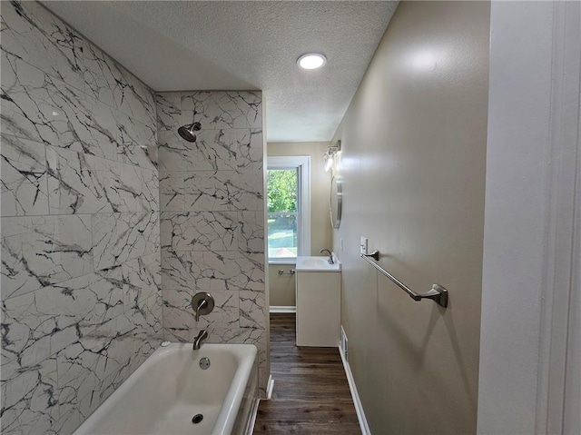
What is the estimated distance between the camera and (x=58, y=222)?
1.05 meters

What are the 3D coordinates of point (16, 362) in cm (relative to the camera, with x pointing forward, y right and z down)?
(89, -101, 54)

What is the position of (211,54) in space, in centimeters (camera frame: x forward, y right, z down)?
(135, -44, -92)

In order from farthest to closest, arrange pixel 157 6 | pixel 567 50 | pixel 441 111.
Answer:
pixel 157 6
pixel 441 111
pixel 567 50

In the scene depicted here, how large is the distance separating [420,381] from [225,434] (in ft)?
2.75

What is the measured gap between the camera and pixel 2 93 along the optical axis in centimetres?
86

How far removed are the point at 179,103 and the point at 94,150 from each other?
2.49ft

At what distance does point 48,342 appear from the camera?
100cm

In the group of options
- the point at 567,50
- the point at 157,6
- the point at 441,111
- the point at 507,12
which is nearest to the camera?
the point at 567,50

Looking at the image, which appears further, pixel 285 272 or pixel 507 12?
pixel 285 272

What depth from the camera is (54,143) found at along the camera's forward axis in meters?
1.04

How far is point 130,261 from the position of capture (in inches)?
58.6

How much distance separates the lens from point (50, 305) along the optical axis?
39.8 inches

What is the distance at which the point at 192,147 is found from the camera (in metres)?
1.78

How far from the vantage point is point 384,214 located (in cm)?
121

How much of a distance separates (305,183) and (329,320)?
68.6 inches

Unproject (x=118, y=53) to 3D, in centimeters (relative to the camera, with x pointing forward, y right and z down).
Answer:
(133, -95, -91)

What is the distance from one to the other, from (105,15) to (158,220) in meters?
1.18

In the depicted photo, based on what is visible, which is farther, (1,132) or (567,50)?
(1,132)

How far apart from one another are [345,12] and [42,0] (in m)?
1.26

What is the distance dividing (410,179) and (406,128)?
206 mm

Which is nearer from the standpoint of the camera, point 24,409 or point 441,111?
point 441,111

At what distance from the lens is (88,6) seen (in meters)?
1.03
